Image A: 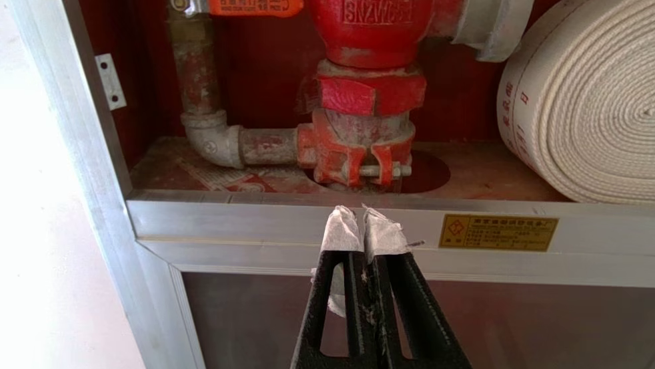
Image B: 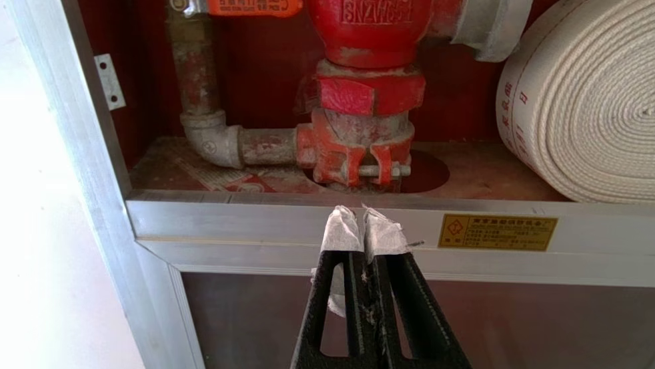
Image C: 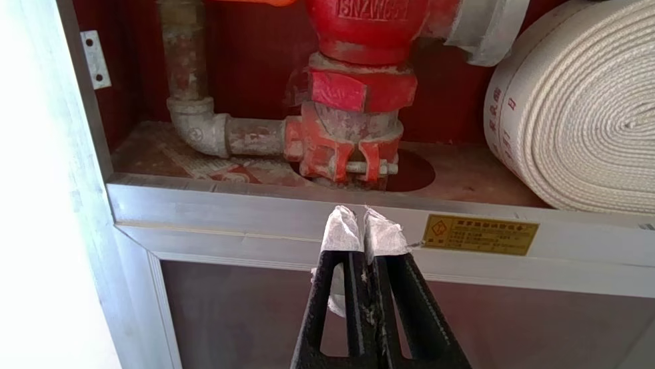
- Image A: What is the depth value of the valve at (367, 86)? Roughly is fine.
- Close to 34 centimetres.
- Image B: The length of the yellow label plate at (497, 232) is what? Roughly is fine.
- Probably 9 centimetres.
